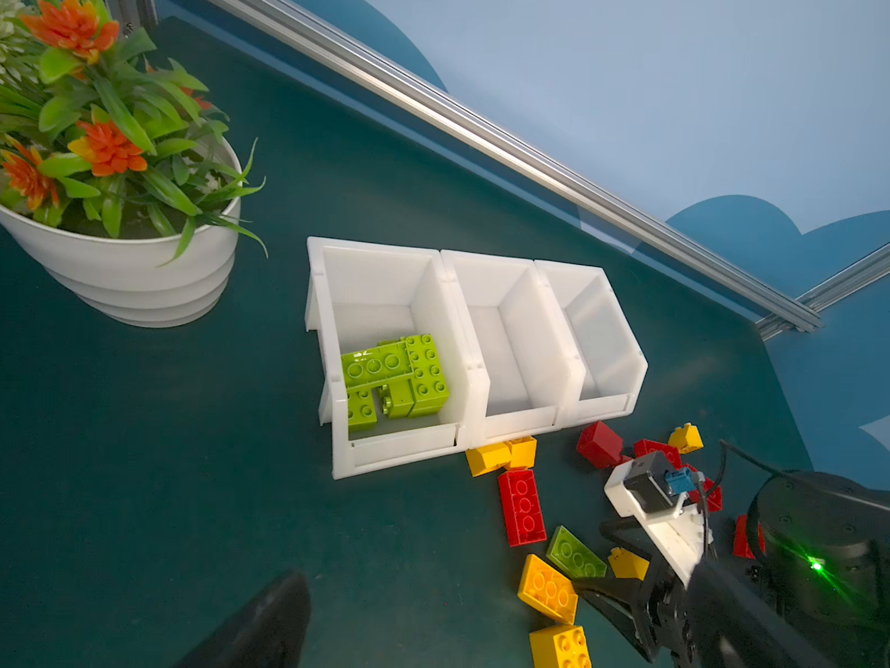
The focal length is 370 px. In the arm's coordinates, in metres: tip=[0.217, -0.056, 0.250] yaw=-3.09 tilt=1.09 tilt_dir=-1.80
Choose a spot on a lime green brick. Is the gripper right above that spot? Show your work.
Lime green brick: pixel (573, 558)
Where the gripper would land: (339, 606)
Gap right in the picture ≈ 0.211 m
Gap up in the picture ≈ 0.036 m
Picture right, in the arm's axes = (cos(yaw), sin(yaw)) = (cos(-3.09), sin(-3.09)) = (-0.999, -0.052)
Picture up, in the arm's axes = (-sin(yaw), cos(yaw)) = (0.052, -0.999)
Move = gap right * picture right + gap up * picture up = 0.211 * (-0.999, -0.052) + 0.036 * (0.052, -0.999) = (-0.209, -0.047) m
New position = tip + move = (0.217, -0.056) + (-0.209, -0.047) = (0.008, -0.103) m
Distance to move = sqrt((-0.209)^2 + (-0.047)^2) = 0.214 m
Lined up (within 0.02 m)? 0.214 >= 0.02, so no
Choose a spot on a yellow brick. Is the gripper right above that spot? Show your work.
Yellow brick: pixel (558, 643)
Where the gripper would land: (339, 606)
Gap right in the picture ≈ 0.172 m
Gap up in the picture ≈ -0.027 m
Picture right, in the arm's axes = (cos(yaw), sin(yaw)) = (cos(-3.09), sin(-3.09)) = (-0.999, -0.052)
Picture up, in the arm's axes = (-sin(yaw), cos(yaw)) = (0.052, -0.999)
Move = gap right * picture right + gap up * picture up = 0.172 * (-0.999, -0.052) + (-0.027) * (0.052, -0.999) = (-0.173, 0.018) m
New position = tip + move = (0.217, -0.056) + (-0.173, 0.018) = (0.044, -0.038) m
Distance to move = sqrt((-0.173)^2 + 0.018^2) = 0.174 m
Lined up (within 0.02 m)? 0.174 >= 0.02, so no
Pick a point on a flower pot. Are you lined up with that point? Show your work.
Flower pot: pixel (113, 272)
Where the gripper would land: (339, 606)
Gap right in the picture ≈ -0.172 m
Gap up in the picture ≈ 0.159 m
Picture right, in the arm's axes = (cos(yaw), sin(yaw)) = (cos(-3.09), sin(-3.09)) = (-0.999, -0.052)
Picture up, in the arm's axes = (-sin(yaw), cos(yaw)) = (0.052, -0.999)
Move = gap right * picture right + gap up * picture up = -0.172 * (-0.999, -0.052) + 0.159 * (0.052, -0.999) = (0.180, -0.150) m
New position = tip + move = (0.217, -0.056) + (0.180, -0.150) = (0.397, -0.206) m
Distance to move = sqrt(0.180^2 + (-0.150)^2) = 0.234 m
Lined up (within 0.02 m)? 0.234 >= 0.02, so no
